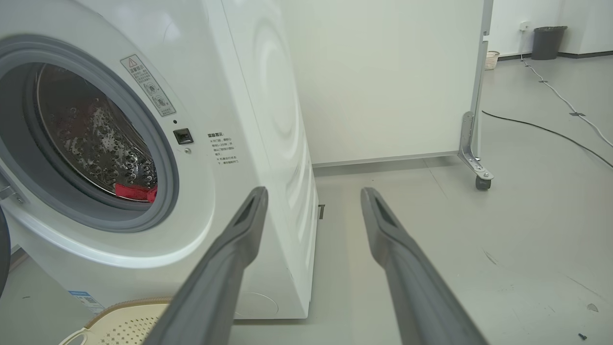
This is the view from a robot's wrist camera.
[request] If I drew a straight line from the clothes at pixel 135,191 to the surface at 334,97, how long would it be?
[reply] About 24.9 in
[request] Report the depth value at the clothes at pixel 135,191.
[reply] About 18.2 in
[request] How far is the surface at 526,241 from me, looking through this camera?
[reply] About 23.5 in
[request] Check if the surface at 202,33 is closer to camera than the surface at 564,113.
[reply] Yes
